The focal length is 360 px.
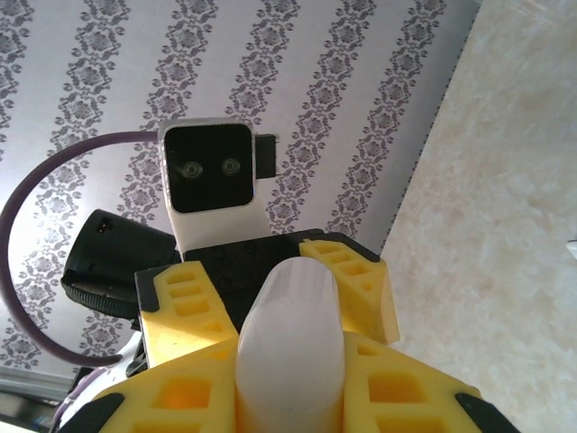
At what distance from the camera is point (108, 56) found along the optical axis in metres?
0.61

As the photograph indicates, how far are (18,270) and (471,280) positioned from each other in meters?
0.77

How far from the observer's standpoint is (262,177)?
19.1cm

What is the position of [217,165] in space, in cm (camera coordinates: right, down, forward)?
(-3.3, -2.6, 16.7)

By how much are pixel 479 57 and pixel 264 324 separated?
27.06 inches

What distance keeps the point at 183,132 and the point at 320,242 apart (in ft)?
0.27

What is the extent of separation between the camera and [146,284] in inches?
5.31

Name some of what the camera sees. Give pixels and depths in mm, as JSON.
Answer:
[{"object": "case", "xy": [288, 352], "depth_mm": 63}]

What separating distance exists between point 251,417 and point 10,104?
29.54 inches

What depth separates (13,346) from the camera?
69.9 centimetres

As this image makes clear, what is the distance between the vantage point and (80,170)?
0.64 meters

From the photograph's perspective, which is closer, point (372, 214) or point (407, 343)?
point (407, 343)

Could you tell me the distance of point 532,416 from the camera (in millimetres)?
340

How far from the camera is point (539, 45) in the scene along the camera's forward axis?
47.3cm

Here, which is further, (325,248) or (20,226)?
(20,226)

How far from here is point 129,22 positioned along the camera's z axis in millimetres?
604

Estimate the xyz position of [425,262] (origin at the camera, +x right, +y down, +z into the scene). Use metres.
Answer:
(0.219, 0.067, 0.564)
